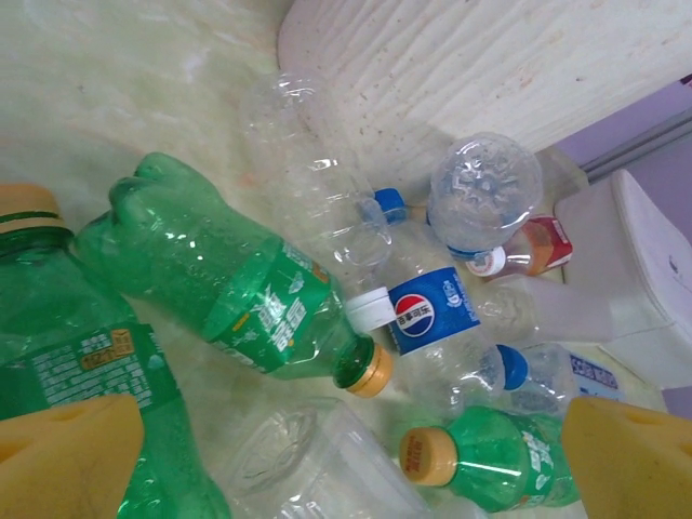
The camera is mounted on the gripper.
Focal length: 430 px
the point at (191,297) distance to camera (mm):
172
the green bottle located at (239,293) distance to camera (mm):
177
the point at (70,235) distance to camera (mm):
161
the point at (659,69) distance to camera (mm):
235
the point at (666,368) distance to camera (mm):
533
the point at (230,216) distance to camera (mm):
188
